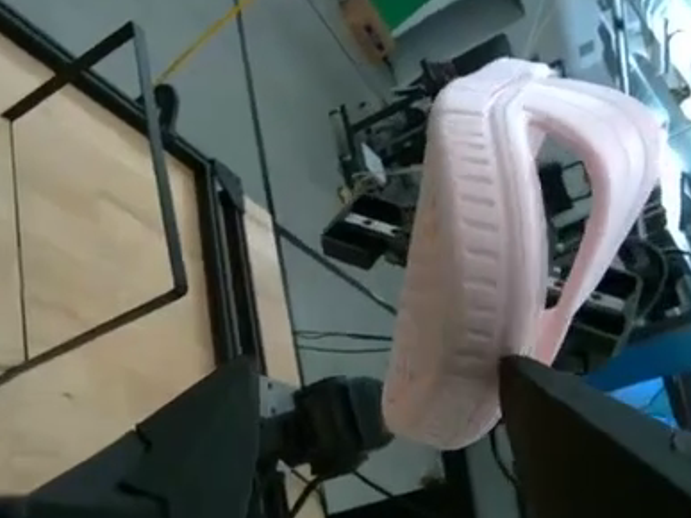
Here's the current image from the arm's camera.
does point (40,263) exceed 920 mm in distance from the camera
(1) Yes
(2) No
(2)
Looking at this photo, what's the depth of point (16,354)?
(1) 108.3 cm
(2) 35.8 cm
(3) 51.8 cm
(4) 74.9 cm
(2)
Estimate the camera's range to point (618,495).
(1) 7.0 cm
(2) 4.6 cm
(1)
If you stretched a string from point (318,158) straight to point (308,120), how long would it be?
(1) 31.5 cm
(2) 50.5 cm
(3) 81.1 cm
(1)
